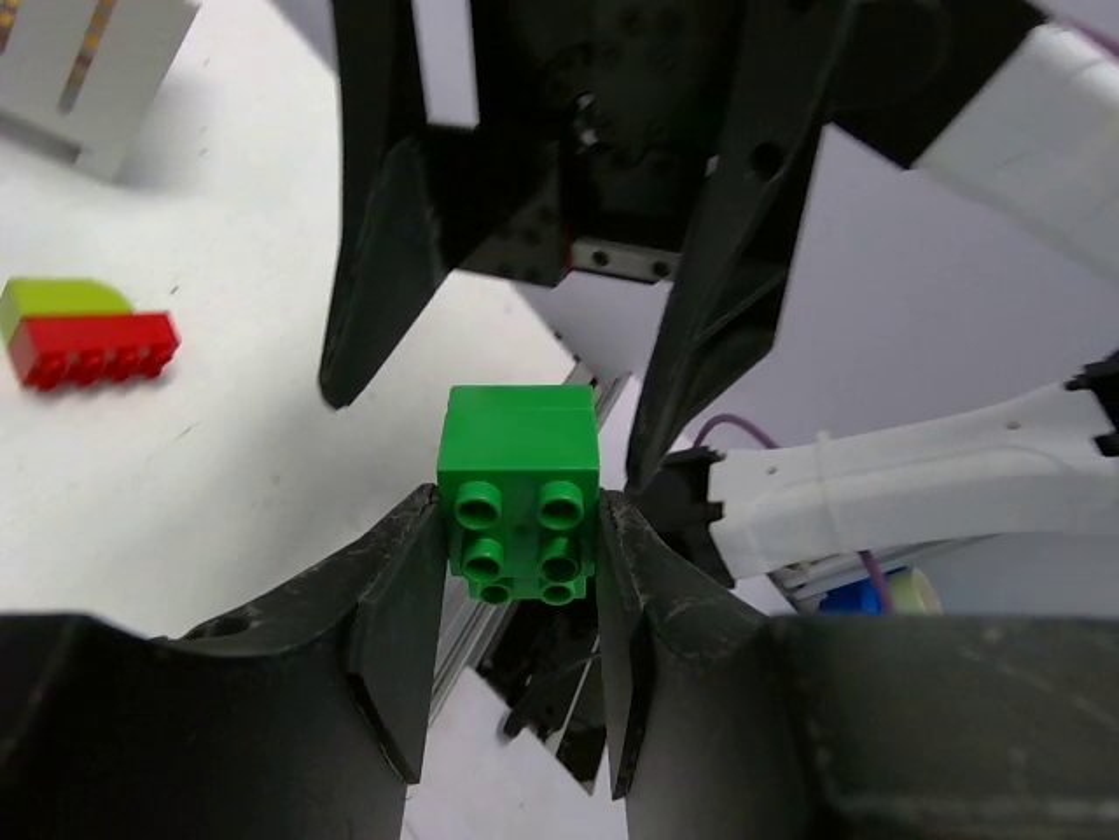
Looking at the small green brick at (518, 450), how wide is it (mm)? 31 mm
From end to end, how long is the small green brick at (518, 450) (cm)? 4.8 cm
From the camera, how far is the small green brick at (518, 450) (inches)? 5.3 in
